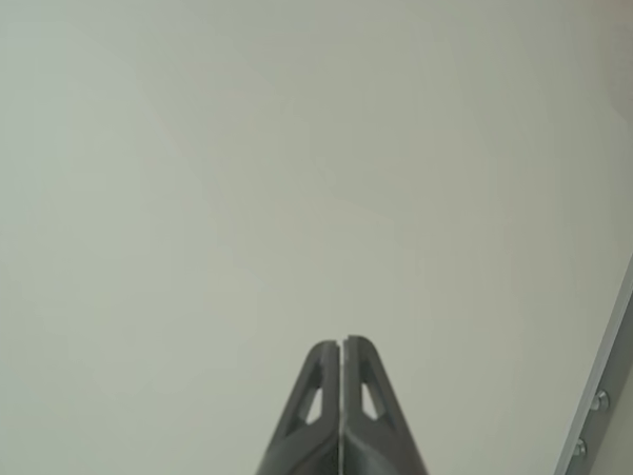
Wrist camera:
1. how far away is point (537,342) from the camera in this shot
It's about 78.6 cm away.
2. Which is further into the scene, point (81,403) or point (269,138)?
Point (81,403) is the farther one.
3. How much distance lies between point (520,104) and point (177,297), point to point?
They're about 54.5 cm apart.
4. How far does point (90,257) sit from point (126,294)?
7.2 cm
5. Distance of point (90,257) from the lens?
Maybe 75.3 cm.
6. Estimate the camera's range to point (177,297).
About 77.2 cm.
